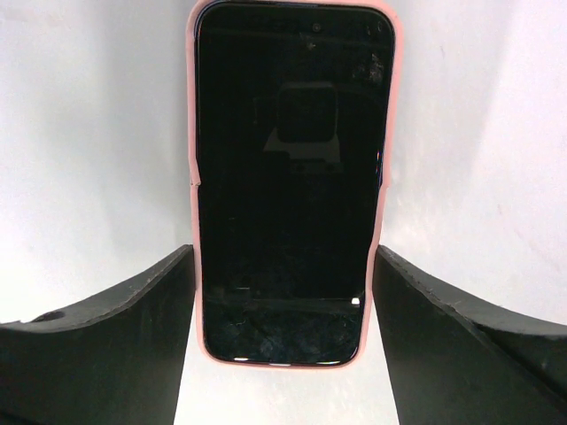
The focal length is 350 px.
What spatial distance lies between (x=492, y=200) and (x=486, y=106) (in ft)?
0.133

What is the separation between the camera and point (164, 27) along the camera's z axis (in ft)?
0.471

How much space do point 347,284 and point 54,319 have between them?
10.4 cm

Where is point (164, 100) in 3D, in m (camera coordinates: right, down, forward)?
(-0.052, -0.047, 0.151)

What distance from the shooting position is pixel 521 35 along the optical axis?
138 mm

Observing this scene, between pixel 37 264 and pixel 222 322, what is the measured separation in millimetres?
101

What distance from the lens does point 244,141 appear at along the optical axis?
13.3 centimetres

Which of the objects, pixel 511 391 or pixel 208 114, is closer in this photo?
pixel 511 391

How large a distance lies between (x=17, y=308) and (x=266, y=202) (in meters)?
0.149

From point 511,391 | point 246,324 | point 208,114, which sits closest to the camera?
point 511,391

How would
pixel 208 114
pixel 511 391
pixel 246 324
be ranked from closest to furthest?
pixel 511 391
pixel 208 114
pixel 246 324

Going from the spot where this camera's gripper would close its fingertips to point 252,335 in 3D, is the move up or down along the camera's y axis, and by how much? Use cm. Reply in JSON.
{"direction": "down", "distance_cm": 3.7}

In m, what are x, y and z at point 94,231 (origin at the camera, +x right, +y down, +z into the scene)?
(-0.092, 0.010, 0.168)

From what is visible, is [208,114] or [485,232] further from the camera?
[485,232]

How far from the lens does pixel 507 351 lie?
58mm

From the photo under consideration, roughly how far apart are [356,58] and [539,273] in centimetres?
13.0

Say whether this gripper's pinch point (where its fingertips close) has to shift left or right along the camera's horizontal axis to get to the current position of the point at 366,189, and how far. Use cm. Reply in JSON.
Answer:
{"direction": "right", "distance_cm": 3.2}

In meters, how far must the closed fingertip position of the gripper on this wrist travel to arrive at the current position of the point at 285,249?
0.007

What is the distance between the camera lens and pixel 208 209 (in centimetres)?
14.0

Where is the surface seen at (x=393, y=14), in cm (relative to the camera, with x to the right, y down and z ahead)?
(3.8, -6.9, 12.4)

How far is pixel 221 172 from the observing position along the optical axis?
136 mm

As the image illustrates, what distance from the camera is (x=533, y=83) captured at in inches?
5.59

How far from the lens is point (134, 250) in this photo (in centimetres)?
17.0

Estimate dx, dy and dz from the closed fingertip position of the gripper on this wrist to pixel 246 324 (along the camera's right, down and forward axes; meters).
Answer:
(-0.016, 0.032, 0.002)

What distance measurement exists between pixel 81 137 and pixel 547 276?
0.223 metres

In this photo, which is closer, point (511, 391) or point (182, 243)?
point (511, 391)

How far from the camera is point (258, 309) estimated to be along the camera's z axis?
150 mm
